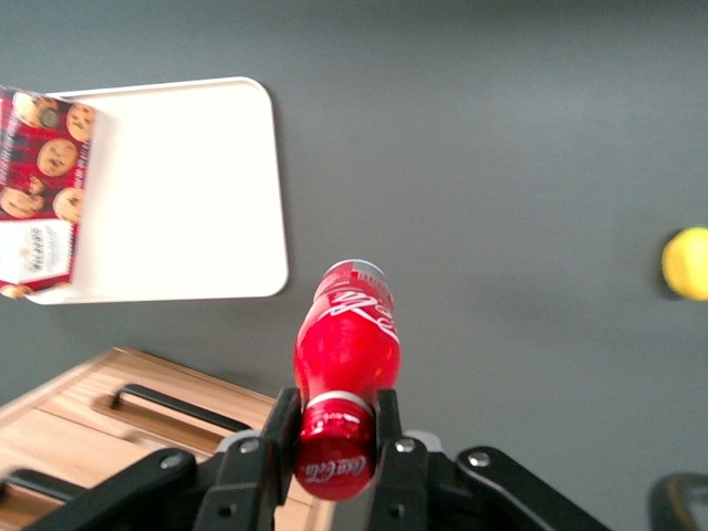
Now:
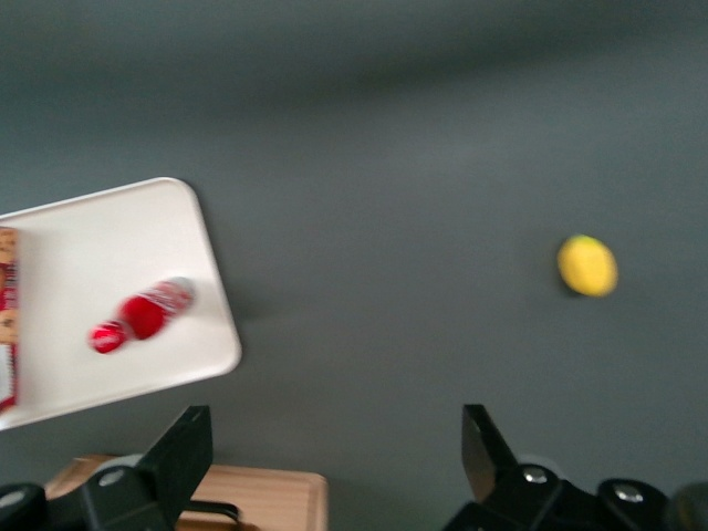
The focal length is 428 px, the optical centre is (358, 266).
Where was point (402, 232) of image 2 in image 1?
[486, 184]
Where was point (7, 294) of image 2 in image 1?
[77, 172]
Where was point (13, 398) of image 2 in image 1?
[68, 276]
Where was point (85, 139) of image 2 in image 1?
[173, 25]
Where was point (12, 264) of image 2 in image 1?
[85, 143]
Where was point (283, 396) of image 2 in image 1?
hidden
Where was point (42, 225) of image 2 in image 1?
[119, 108]
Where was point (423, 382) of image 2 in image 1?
[473, 353]
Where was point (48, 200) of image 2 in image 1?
[128, 84]
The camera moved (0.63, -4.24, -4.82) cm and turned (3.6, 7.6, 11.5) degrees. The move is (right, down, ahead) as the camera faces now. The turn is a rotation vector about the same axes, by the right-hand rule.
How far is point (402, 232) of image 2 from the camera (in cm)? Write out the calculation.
In image 1: (486, 184)
Lens distortion: small
Corrected for the turn = (486, 184) rotated by (-3.6, -7.6, -11.5) degrees = (410, 196)
Disparity in y = 196 − 232 = -36 px
Pixels from centre = 196 − 266 = -70 px
Depth = (focal length × move down − pixels from centre × move ahead) ÷ disparity = (428 × (-4.24) − (-70) × (-4.82)) ÷ (-36) = (-1814.72 − 337.4) ÷ (-36) = -2152.12 ÷ (-36) = 59.8 cm
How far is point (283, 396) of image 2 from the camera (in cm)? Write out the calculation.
In image 1: hidden, so can't triangulate
Depth by eye ≈ 59.7 cm
